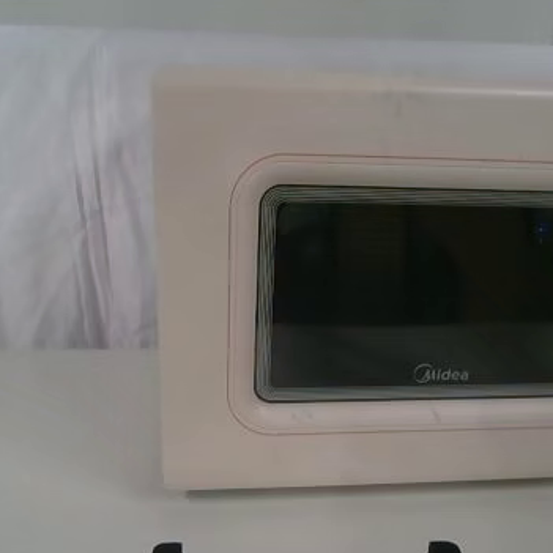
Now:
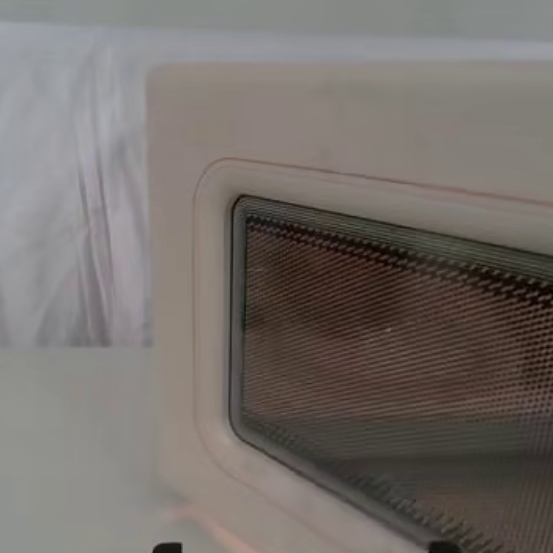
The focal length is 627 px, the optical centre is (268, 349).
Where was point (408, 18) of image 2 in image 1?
[404, 19]
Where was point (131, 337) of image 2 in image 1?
[128, 339]
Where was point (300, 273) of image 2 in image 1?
moved
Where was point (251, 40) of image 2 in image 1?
[247, 42]
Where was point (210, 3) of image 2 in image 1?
[206, 5]
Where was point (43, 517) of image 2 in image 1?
[40, 520]
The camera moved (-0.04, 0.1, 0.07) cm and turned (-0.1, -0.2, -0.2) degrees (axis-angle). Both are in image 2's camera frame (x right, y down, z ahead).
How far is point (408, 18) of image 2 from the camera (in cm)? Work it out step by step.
Same point in image 1: (404, 19)
Lens distortion: small
Corrected for the turn = (404, 19) rotated by (0.1, 0.2, 0.2) degrees = (408, 18)
Parallax in x = 408 − 408 = 0 px, too small to triangulate
Depth by eye ≈ 82.9 cm
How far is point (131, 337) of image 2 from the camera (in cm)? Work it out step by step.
Same point in image 1: (128, 339)
Lens distortion: small
Corrected for the turn = (128, 339) rotated by (0.1, 0.2, 0.2) degrees = (130, 337)
Parallax in x = 130 − 131 = -1 px, too small to triangulate
Depth by eye ≈ 70.1 cm
